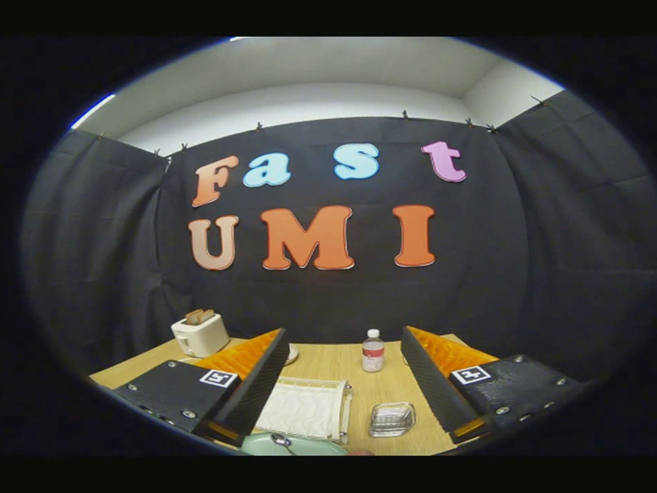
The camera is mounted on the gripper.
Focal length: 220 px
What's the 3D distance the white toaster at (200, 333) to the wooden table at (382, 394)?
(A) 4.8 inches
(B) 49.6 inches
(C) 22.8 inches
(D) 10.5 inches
(C) 22.8 inches
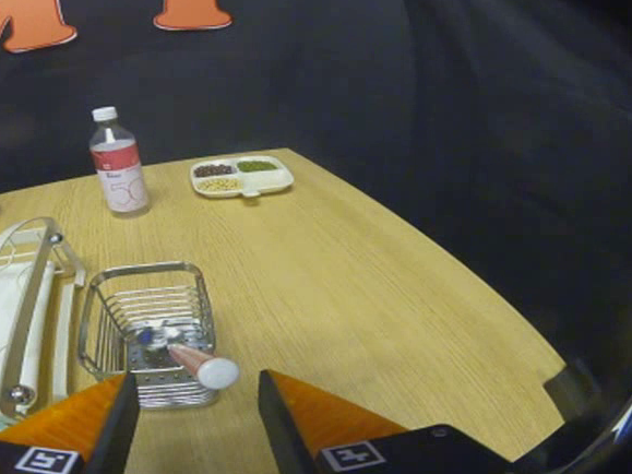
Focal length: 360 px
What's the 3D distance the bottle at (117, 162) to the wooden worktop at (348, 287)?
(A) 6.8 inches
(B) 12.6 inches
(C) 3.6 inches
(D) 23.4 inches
(B) 12.6 inches
